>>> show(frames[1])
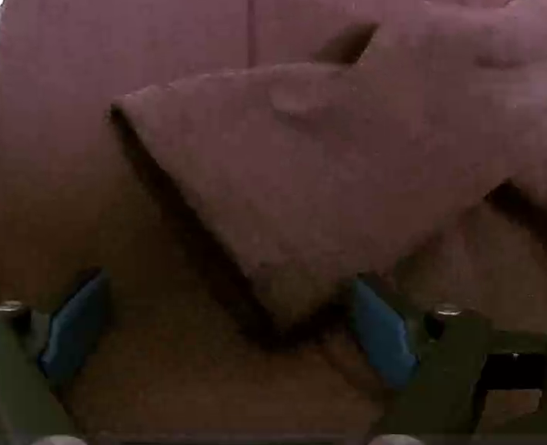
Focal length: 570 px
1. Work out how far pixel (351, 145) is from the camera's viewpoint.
20 centimetres
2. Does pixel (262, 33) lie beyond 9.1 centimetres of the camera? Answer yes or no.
yes
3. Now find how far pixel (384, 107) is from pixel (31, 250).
13 centimetres
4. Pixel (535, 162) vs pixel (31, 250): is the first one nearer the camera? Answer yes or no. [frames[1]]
no
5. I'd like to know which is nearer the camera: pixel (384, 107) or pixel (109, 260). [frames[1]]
pixel (109, 260)
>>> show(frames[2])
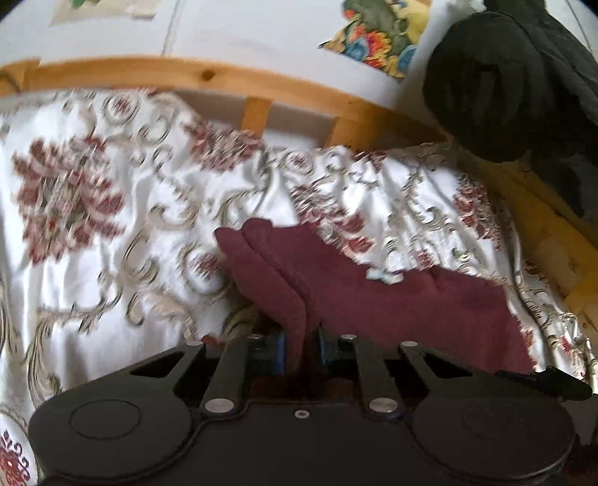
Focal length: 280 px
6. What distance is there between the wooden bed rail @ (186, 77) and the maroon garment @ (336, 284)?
43 centimetres
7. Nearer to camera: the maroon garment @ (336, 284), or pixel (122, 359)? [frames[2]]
pixel (122, 359)
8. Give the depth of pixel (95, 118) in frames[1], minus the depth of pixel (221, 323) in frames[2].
-6 centimetres
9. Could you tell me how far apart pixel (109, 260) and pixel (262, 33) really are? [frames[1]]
11 centimetres
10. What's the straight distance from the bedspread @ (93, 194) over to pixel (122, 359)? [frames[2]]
20 centimetres
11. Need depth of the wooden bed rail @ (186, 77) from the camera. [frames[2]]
39 centimetres
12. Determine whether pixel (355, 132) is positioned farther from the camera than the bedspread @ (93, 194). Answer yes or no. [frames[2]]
yes
